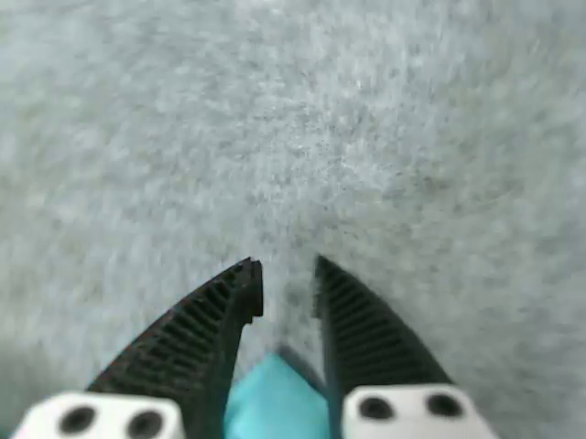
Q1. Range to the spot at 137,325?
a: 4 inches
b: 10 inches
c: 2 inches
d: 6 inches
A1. d

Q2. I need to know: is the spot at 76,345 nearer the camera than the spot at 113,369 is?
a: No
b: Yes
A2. a

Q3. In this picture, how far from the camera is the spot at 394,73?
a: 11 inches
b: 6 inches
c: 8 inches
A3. b

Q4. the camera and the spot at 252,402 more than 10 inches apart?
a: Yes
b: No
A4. b

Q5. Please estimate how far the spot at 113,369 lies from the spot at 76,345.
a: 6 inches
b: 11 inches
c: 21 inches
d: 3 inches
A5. d

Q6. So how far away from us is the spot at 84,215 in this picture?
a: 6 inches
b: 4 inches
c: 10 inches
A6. a

